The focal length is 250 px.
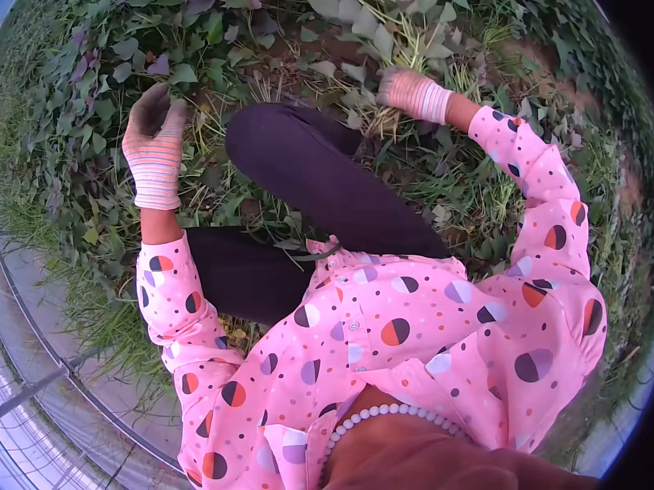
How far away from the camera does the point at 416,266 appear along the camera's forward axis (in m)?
0.300

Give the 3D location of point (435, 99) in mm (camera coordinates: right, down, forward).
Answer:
(191, -242, 345)

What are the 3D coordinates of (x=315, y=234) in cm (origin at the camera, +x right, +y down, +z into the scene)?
(-3.0, -2.7, 66.3)

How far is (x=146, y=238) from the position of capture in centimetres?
24.1

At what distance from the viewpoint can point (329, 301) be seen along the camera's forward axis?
0.308 metres

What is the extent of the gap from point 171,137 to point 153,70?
44.2 centimetres

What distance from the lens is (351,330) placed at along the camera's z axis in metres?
0.267

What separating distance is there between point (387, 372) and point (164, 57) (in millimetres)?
744

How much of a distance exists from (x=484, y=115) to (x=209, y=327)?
525mm

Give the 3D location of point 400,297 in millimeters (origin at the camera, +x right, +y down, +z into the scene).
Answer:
(82, 58, 268)

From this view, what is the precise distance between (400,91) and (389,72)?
53mm

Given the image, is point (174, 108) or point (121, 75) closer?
point (174, 108)

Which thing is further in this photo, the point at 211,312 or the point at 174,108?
the point at 211,312

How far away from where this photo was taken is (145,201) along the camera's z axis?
0.733ft

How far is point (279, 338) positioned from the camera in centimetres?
29.9

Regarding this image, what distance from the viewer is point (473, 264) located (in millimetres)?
677

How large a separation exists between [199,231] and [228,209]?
0.169m

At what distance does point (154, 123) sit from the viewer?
241mm

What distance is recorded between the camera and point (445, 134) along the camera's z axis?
542 millimetres

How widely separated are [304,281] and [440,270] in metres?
0.310
